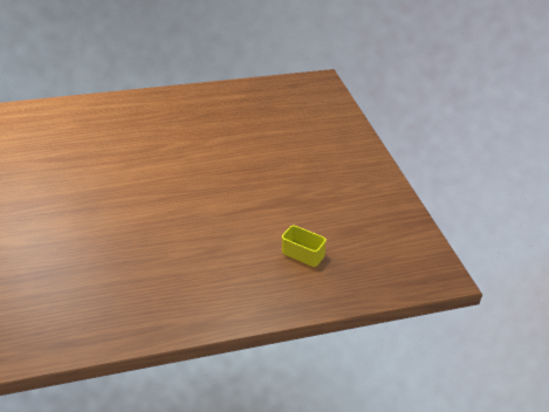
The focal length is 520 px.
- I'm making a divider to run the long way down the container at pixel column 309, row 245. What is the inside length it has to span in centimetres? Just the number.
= 7.0
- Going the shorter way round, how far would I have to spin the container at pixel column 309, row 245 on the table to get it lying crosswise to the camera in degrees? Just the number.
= 33
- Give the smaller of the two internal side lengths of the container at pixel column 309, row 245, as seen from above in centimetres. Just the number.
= 3.8
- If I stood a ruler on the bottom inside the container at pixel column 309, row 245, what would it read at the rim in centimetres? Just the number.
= 3.6
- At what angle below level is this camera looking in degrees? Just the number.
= 40
